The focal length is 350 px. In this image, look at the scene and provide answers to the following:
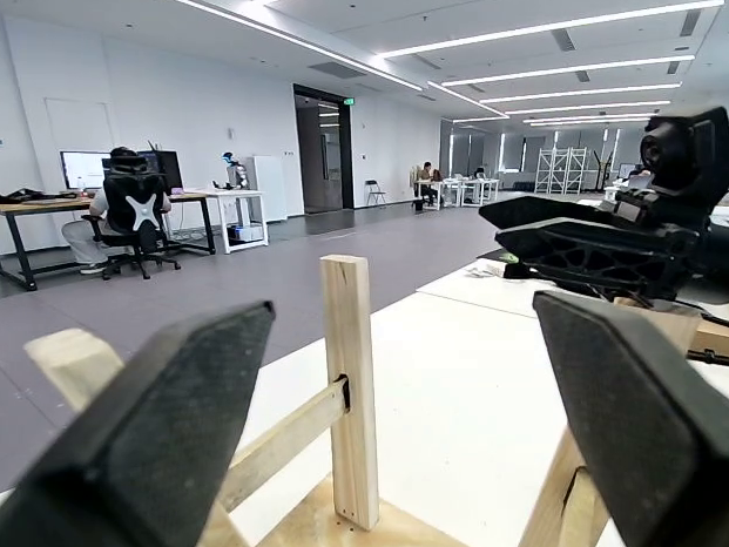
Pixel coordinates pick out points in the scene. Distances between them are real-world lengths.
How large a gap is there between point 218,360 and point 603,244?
0.18m

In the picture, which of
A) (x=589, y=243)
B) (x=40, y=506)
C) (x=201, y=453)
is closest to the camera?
(x=40, y=506)

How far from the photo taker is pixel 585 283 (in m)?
0.18

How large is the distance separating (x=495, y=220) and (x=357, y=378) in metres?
0.13

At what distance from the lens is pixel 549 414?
1.299ft

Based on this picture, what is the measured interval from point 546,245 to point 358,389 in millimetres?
136

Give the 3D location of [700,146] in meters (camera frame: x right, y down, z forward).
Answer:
(0.164, -0.062, 0.169)

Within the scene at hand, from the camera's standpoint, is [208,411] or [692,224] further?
[692,224]

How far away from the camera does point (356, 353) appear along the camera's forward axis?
0.22m

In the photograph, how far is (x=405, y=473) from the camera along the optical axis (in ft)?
1.03

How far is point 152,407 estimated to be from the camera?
51 mm

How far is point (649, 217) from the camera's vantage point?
180 mm

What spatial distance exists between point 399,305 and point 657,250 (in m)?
0.54

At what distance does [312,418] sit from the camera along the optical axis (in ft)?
0.66

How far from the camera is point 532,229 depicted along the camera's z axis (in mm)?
177

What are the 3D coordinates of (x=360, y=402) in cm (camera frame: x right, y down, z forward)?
(-0.2, 8.2, 22.1)

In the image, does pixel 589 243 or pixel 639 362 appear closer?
pixel 639 362

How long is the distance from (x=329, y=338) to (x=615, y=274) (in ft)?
0.53

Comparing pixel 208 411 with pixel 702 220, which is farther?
pixel 702 220

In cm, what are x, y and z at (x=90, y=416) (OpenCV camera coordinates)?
(-3.6, 1.9, 4.8)

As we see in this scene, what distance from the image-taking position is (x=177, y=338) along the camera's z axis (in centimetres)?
6.4

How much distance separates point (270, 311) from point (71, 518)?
59 millimetres

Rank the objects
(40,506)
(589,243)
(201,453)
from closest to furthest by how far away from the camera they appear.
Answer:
(40,506)
(201,453)
(589,243)
